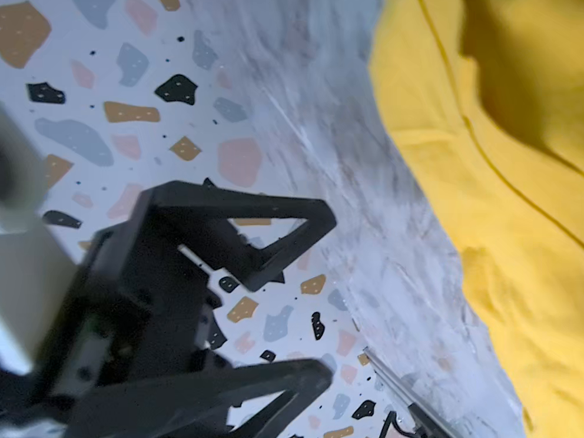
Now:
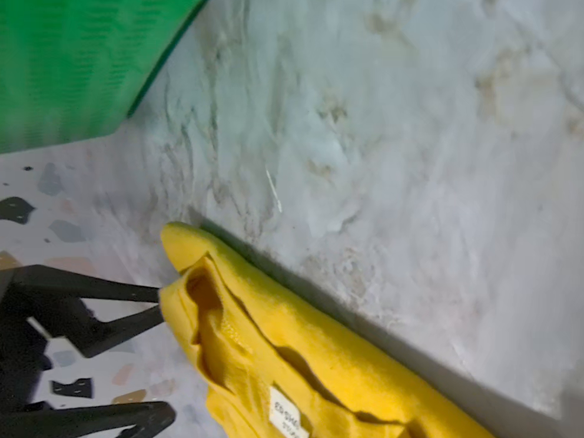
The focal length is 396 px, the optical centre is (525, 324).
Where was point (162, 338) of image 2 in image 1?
[338, 207]
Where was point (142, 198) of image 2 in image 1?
out of view
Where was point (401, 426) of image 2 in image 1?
out of view
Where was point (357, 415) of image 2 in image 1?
out of view
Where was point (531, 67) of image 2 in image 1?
out of view
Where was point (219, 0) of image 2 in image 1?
out of view
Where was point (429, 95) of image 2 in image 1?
out of view
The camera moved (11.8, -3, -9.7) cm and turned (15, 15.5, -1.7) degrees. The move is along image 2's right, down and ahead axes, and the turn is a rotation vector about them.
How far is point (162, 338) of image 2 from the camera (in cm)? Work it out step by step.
Same point in image 1: (338, 207)
Lens distortion: small, but non-square pixels can throw off triangulation
Depth by eye ~ 40.6 cm
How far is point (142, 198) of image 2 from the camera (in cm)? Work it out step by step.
Same point in image 1: out of view, so can't triangulate
Depth by eye ~ 28.9 cm
